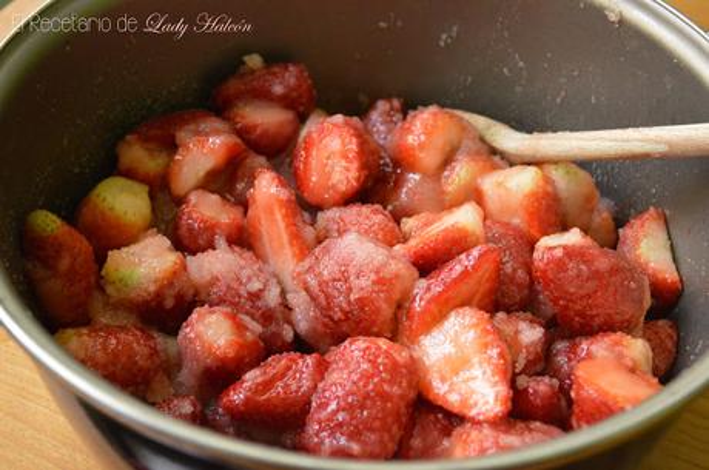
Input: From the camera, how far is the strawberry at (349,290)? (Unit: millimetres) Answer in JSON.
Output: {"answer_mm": 361}
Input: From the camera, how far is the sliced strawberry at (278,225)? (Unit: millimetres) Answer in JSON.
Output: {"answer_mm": 387}
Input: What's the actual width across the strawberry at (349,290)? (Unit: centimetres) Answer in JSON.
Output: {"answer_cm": 3.4}
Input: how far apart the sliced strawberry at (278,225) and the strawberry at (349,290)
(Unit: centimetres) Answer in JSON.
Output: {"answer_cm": 3.7}
